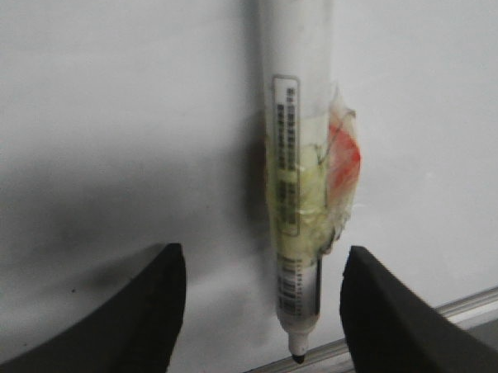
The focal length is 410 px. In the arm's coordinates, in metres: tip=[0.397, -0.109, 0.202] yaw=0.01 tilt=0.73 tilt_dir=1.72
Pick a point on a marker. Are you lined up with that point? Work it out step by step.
Marker: pixel (296, 3)
Spot straight below the gripper: (270, 282)
Offset right in the picture ≈ 0.009 m
Offset up in the picture ≈ 0.044 m
Picture right, in the arm's axes = (cos(yaw), sin(yaw)) = (cos(0.01), sin(0.01)) = (1.000, 0.010)
Picture up, in the arm's axes = (-sin(yaw), cos(yaw)) = (-0.010, 1.000)
Move = offset right × picture right + offset up × picture up = 0.009 × (1.000, 0.010) + 0.044 × (-0.010, 1.000) = (0.009, 0.044) m
Target = tip + move = (0.397, -0.109) + (0.009, 0.044) = (0.406, -0.065) m
Length of the move = √(0.009² + 0.044²) = 0.045 m
Lined up (within 0.02 m)? 0.045 ≥ 0.02, so no
